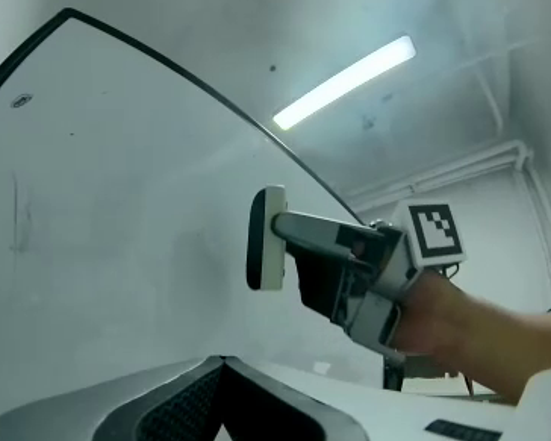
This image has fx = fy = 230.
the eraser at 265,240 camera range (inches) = 9
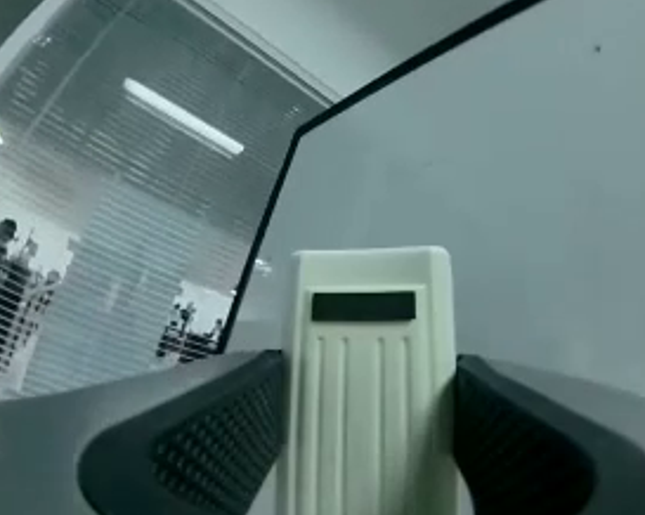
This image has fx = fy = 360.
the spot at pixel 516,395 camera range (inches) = 3
